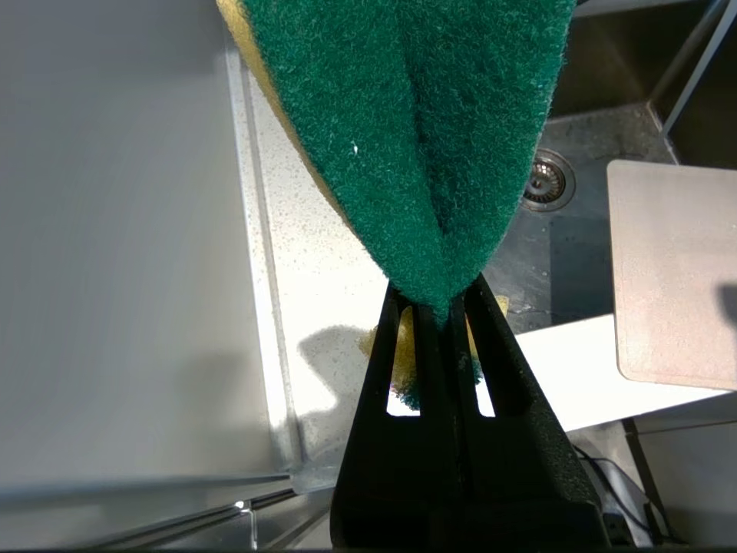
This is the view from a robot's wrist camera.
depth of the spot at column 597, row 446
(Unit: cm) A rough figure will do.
124 cm
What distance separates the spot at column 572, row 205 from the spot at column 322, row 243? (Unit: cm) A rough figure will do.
46 cm
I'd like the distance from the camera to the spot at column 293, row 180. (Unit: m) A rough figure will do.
0.56 m
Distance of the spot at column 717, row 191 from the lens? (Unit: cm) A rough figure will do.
55 cm
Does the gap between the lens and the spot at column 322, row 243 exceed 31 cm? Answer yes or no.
yes
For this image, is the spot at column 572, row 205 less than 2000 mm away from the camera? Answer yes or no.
yes
